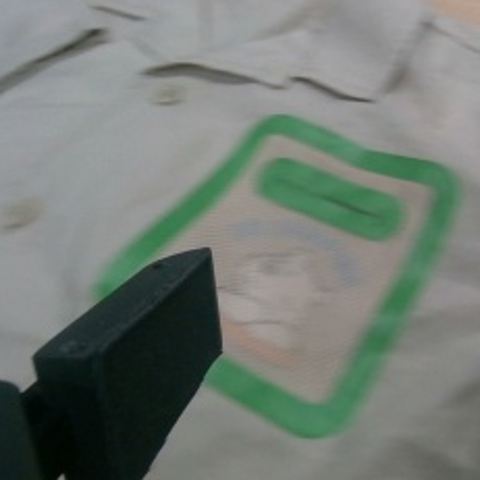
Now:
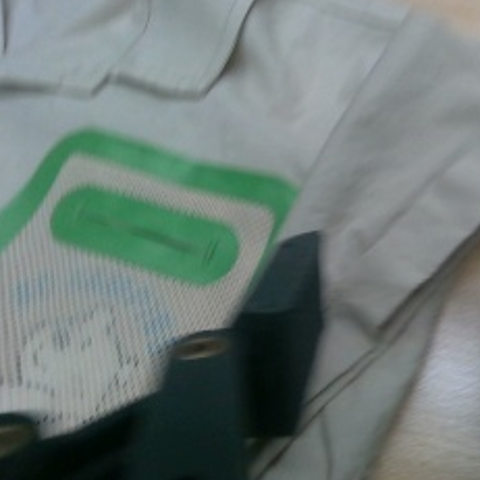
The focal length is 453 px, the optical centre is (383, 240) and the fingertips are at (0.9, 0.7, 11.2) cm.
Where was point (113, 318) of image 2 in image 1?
[308, 258]
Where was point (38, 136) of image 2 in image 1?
[243, 115]
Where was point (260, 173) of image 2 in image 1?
[421, 164]
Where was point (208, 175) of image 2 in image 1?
[379, 160]
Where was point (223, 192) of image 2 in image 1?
[391, 174]
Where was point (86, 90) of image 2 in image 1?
[278, 84]
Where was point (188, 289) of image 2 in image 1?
[366, 243]
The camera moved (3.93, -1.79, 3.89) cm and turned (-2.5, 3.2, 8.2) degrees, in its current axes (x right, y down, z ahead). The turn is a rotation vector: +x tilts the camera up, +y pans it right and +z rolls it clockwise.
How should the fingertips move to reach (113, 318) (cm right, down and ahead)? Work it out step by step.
In image 1: (308, 258)
Lens distortion: small
Without the rotation = (308, 258) rotated by (2.5, -3.2, -8.2) degrees = (284, 251)
Shift in x = 284 - 113 = 171 px
Pixels from centre = 284 - 383 = -99 px
Depth = (focal length · move right - pixels from centre · move ahead) / shift = (453 · 3.93 - (-99) · 3.89) / 171 = (1780.29 - (-385.11)) / 171 = 2165.4 / 171 = 12.7 cm
Right of the camera = (x - centre x) · depth / focal length = (113 - 383) · 12.7 / 453 = -7.6 cm
Down from the camera = (y - centre y) · depth / focal length = (318 - 240) · 12.7 / 453 = 2.2 cm
Offset = (right, down, depth) - fingertips = (-7.6, 2.2, 12.7) - (0.9, 0.7, 11.2) = (-8.5, 1.5, 1.5) cm
Between the fingers? no
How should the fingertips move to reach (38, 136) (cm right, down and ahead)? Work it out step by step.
In image 1: (243, 115)
Lens distortion: small
Without the rotation = (243, 115) rotated by (2.5, -3.2, -8.2) degrees = (194, 115)
Shift in x = 194 - 38 = 156 px
Pixels from centre = 194 - 383 = -189 px
Depth = (focal length · move right - pixels from centre · move ahead) / shift = (453 · 3.93 - (-189) · 3.89) / 156 = (1780.29 - (-735.21)) / 156 = 2515.5 / 156 = 16.1 cm
Right of the camera ≈ -12.4 cm
Down from the camera ≈ -3.8 cm
Offset = (right, down, depth) - fingertips = (-12.4, -3.8, 16.1) - (0.9, 0.7, 11.2) = (-13.3, -4.5, 4.9) cm
Between the fingers? no
